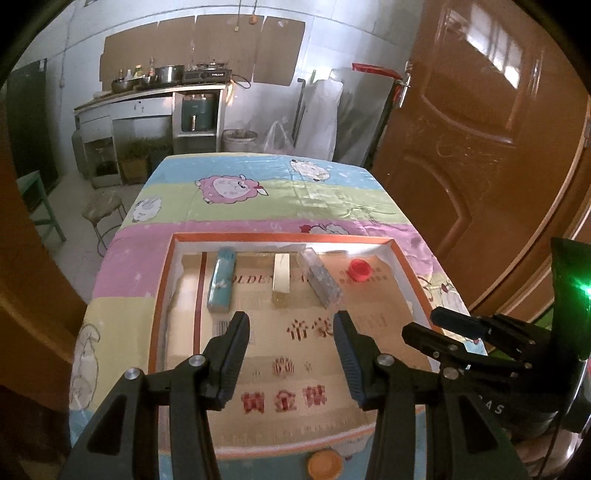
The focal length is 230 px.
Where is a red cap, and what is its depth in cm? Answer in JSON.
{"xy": [360, 270], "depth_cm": 27.9}
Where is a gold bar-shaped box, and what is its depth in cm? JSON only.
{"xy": [282, 276], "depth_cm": 23.9}
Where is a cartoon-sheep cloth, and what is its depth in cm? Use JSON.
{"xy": [324, 203], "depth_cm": 39.8}
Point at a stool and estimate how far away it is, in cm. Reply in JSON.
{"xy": [103, 211], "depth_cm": 79.6}
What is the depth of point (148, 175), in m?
1.424
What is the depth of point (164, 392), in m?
0.061
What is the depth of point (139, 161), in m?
1.313
